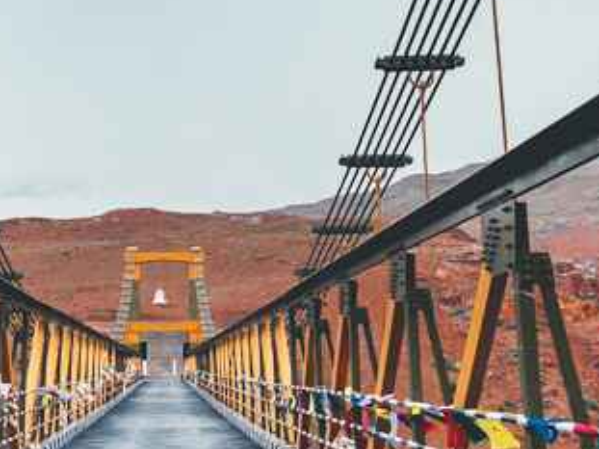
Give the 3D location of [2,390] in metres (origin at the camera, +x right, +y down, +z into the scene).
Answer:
(-3.55, 1.99, 11.63)

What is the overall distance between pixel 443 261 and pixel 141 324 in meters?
22.9

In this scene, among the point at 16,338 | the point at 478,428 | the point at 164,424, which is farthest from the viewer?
the point at 164,424

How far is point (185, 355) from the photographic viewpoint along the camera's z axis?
76.7 m

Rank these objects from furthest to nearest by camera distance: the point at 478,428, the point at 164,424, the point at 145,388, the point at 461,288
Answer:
the point at 461,288
the point at 145,388
the point at 164,424
the point at 478,428

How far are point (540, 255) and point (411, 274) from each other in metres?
2.73

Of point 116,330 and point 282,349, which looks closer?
point 282,349

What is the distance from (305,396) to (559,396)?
37.4 m

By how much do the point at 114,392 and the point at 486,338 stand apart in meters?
30.4

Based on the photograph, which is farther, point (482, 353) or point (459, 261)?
point (459, 261)

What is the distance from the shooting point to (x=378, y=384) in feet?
31.4

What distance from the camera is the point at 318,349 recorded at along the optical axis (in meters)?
14.0

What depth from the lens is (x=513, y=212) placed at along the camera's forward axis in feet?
20.8

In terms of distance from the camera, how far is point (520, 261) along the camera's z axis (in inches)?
242

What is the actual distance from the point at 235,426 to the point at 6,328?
9954 mm

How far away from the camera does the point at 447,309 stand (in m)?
61.4

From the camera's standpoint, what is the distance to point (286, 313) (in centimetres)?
1669

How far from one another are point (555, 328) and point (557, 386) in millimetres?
45064

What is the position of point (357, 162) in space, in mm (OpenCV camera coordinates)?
(1325, -1465, 24303)

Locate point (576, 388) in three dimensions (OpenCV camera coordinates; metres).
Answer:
(1.63, 0.98, 6.24)

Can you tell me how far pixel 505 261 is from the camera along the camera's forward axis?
20.6ft

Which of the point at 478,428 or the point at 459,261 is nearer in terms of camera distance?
the point at 478,428

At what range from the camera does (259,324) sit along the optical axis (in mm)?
21177
